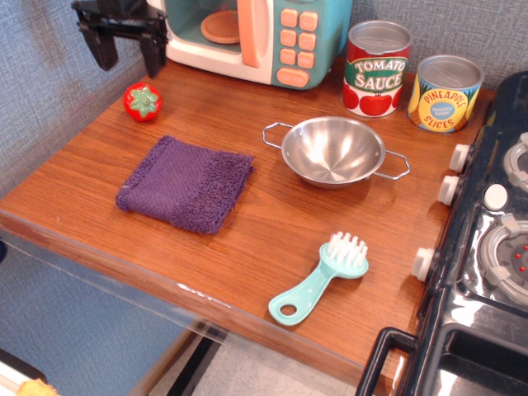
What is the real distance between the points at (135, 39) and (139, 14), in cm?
2.8
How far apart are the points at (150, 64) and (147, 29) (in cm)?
3.5
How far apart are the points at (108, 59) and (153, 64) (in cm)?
6.3
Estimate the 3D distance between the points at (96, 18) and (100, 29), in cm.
1.2
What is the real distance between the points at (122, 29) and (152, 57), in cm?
4.0
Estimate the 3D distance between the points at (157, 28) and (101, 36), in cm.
6.8
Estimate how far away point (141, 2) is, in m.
0.490
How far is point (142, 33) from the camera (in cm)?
48.6
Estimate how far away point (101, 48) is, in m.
0.514
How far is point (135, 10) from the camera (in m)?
0.479
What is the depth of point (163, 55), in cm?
51.6
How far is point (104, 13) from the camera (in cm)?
47.7
